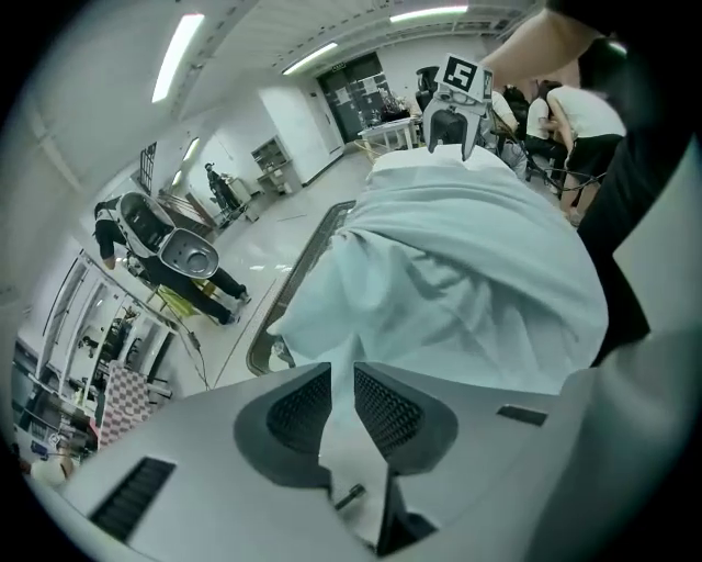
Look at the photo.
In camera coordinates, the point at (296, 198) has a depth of 3.19 m.
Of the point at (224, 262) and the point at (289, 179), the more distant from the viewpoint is the point at (289, 179).
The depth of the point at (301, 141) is 3.06 m.
